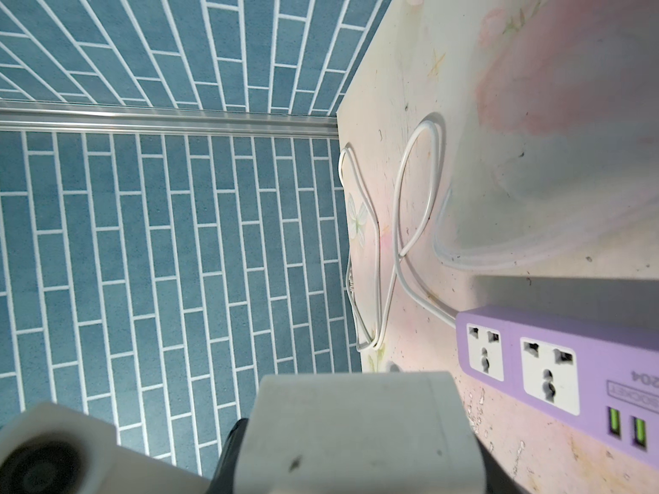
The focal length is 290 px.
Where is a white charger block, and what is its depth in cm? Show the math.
Location: (316, 449)
Edges: (243, 441), (477, 441)
Size in pixels = 477 - 243 = 234 px
Actual size ≈ 5.6 cm
Distance from the camera = focal length · actual size / size in pixels = 290 · 5.6 / 234 = 6.9 cm
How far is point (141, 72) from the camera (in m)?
0.434
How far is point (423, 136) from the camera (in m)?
0.313
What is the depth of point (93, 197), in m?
0.520
